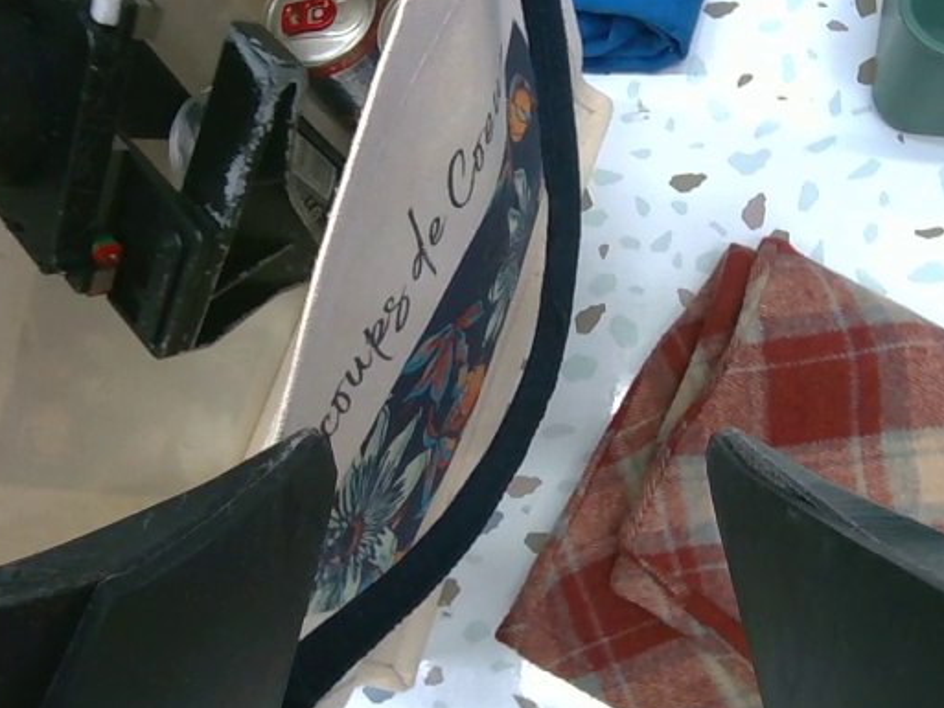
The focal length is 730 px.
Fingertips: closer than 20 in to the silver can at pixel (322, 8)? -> Yes.
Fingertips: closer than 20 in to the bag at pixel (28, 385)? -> Yes.
